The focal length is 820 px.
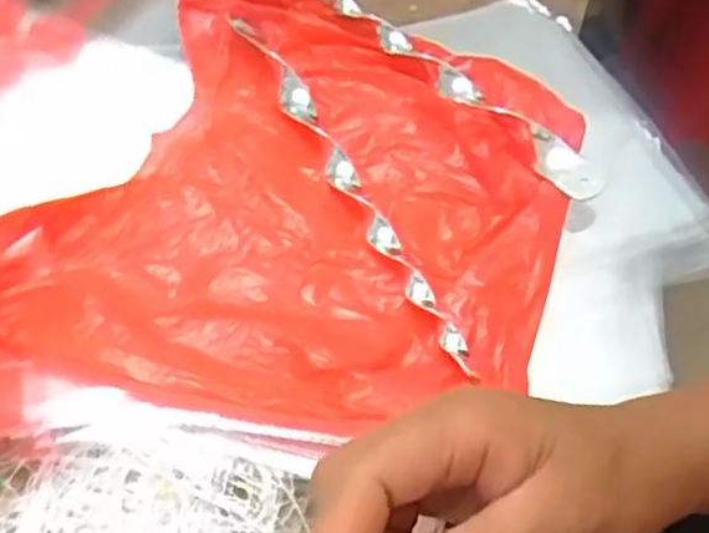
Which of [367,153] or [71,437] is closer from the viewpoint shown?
[71,437]

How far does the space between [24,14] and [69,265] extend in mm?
194

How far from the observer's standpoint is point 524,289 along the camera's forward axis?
413 mm

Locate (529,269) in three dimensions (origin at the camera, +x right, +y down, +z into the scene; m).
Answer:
(0.090, 0.002, 0.419)

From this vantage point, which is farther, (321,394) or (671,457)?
(321,394)

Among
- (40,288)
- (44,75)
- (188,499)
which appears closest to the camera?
(188,499)

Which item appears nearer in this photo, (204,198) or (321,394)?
(321,394)

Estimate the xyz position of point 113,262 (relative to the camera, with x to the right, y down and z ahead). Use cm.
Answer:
(-12.3, -0.2, 42.4)

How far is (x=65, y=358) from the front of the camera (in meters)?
0.39

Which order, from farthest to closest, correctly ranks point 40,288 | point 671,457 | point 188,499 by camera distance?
point 40,288 > point 188,499 > point 671,457

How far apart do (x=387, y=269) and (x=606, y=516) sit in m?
0.20

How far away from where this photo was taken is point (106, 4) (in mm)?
600

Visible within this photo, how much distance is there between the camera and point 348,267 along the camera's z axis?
1.406 ft

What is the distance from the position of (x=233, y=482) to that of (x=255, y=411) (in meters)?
0.03

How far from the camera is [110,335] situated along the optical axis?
0.39m

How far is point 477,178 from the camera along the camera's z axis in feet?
1.49

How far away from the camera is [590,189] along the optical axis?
44.0 centimetres

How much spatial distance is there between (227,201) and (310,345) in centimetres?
11.0

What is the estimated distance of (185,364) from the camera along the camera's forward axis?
38.2 centimetres

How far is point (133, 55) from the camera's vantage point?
0.53m

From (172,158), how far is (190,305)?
103 millimetres

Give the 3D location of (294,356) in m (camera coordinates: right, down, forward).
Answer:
(-0.028, 0.042, 0.384)

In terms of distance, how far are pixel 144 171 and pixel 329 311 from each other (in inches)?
5.55
